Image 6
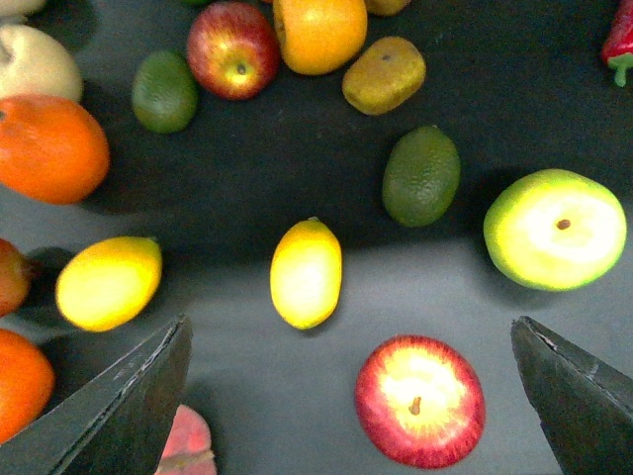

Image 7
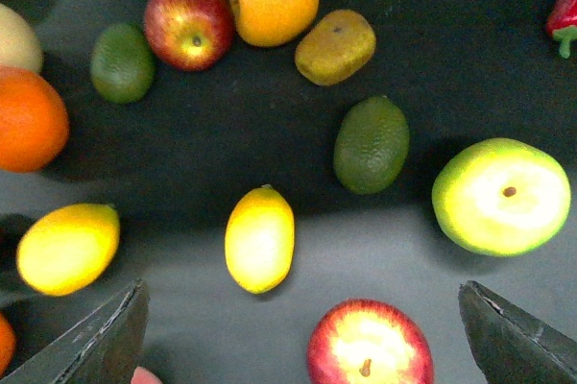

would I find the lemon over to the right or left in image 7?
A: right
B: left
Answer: B
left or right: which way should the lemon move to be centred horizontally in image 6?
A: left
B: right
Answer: B
